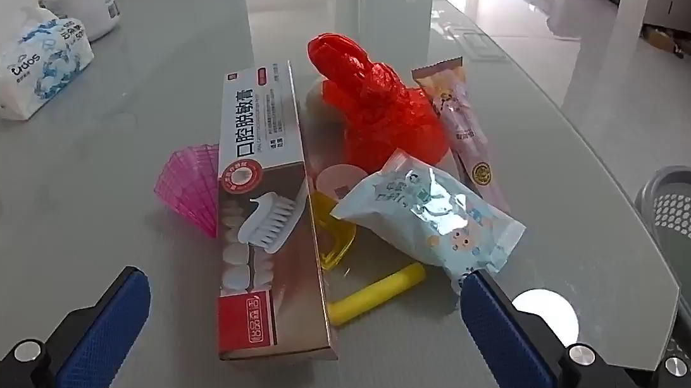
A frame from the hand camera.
<question>Would carrying the toothpaste box at <272, 306> to the wipes pack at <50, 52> move it farther from the camera or closer to the camera?</question>
<answer>Farther</answer>
<question>Is the toothpaste box at <272, 306> thinner than 0.032 metres in width? True or false?</question>
<answer>False</answer>
<question>In image coordinates, must the toothpaste box at <272, 306> move up or down to reach the wipes pack?</question>
<answer>Up</answer>
<question>Does moving the wipes pack to where the foam dart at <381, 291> is mean moving it farther from the camera or closer to the camera?</question>
<answer>Closer</answer>
<question>Which side is the toothpaste box at <272, 306> on compared to the wipes pack in the image, right or left?</question>
<answer>Right</answer>
<question>Which horizontal direction does the foam dart take toward the wipes pack in this image, right or left?</question>
<answer>Left</answer>
<question>To reach the foam dart, which vertical direction in the picture must the wipes pack travel?</question>
<answer>Down</answer>
